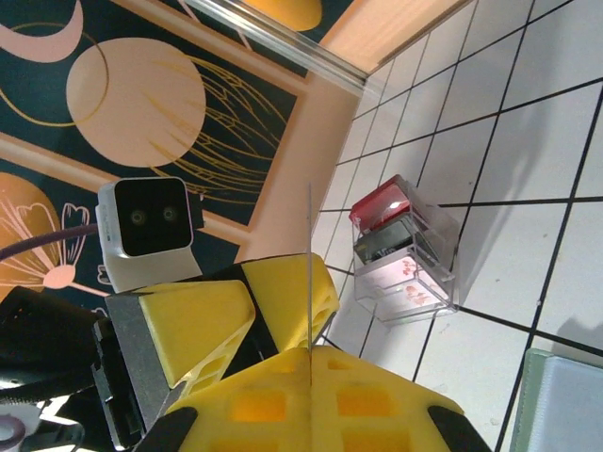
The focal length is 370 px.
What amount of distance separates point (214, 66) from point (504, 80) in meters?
0.574

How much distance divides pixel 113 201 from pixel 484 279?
11.39 inches

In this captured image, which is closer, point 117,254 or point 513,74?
point 117,254

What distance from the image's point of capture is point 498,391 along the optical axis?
269mm

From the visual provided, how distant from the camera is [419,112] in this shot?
0.521m

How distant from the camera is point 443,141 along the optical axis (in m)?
0.444

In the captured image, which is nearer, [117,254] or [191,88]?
[117,254]

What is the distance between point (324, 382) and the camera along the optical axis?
7.0 centimetres

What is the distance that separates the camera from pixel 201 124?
2.489 ft

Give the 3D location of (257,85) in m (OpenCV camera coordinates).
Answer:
(-0.093, -0.308, 0.790)

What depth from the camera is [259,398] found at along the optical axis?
0.231 ft

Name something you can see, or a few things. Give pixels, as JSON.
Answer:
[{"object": "card", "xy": [309, 265]}]

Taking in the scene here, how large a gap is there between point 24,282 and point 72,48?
0.438m

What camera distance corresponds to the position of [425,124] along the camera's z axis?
496 mm

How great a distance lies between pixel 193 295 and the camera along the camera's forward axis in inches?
5.15

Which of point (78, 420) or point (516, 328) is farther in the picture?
point (516, 328)

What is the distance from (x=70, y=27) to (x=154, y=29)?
14.7cm

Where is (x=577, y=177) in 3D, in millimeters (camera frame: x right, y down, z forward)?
(204, -39, 272)
